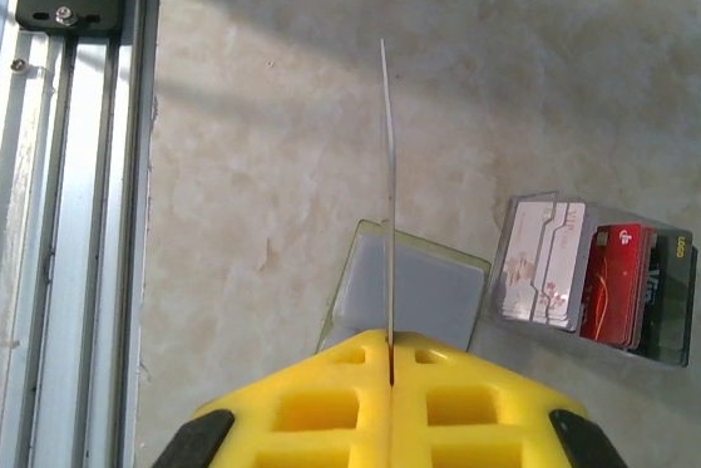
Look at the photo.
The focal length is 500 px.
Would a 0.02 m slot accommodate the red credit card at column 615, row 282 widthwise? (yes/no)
no
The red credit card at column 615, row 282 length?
Maybe 8.6 cm.
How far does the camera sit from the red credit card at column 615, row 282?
Maybe 34.5 cm.
